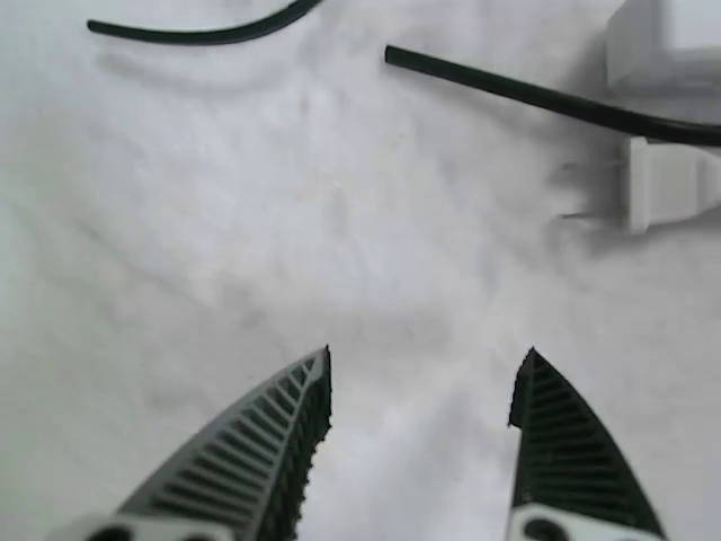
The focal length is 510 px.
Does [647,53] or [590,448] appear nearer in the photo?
[590,448]

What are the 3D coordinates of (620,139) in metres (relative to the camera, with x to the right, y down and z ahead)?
(0.069, -0.035, 0.137)

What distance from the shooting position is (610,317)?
0.469 feet

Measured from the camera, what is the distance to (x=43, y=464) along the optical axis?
0.582 ft

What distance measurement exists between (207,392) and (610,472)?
12.2 centimetres

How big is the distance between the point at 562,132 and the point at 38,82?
0.160 metres

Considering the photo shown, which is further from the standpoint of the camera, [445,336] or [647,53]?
[445,336]

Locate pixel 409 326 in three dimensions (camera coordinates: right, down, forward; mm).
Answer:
(14, 17, 152)

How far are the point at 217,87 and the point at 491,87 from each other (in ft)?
0.261

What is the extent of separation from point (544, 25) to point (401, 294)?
0.083 metres

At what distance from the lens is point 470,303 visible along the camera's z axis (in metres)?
0.148

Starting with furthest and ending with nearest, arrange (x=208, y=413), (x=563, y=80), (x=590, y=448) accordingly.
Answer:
(x=208, y=413) > (x=563, y=80) > (x=590, y=448)

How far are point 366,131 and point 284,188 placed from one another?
0.030m

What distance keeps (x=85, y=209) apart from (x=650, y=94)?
0.170 m

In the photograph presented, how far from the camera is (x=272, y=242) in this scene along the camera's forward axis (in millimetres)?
155

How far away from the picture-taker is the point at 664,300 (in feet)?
0.460

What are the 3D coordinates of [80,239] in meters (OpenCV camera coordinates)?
(-0.091, -0.010, 0.165)

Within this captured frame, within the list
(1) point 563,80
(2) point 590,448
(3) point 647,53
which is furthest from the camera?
(1) point 563,80

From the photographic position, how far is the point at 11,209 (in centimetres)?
16.8

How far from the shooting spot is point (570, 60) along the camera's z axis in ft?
0.447

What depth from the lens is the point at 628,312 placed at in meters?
0.142

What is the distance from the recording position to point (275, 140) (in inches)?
5.97

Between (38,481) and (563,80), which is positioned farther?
(38,481)
